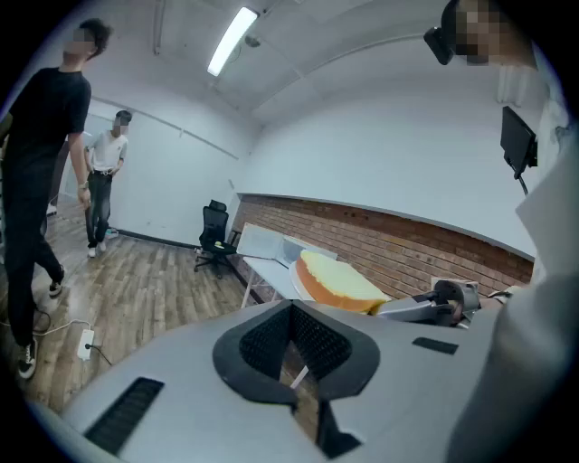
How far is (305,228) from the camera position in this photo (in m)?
1.470

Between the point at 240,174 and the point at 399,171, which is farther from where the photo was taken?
the point at 240,174

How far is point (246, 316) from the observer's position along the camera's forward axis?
7.9 cm

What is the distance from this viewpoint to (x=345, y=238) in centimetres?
114.3

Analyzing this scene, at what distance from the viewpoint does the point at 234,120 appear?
7.727 feet

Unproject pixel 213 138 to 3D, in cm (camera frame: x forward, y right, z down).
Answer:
(222.4, -155.1, -190.8)

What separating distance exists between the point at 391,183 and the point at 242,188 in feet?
8.179

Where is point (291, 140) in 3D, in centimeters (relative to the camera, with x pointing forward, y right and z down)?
(182.0, 2.5, -138.9)

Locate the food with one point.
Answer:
(339,282)

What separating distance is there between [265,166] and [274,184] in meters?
0.600

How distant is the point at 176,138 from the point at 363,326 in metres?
3.268

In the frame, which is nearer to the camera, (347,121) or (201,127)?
(347,121)

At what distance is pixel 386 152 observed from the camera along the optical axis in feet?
2.852

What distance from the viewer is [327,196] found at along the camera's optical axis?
3.913 feet

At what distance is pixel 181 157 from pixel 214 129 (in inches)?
34.77

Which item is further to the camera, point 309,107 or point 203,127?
point 203,127

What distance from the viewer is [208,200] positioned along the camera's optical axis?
251.6cm

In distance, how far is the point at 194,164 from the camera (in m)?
2.159
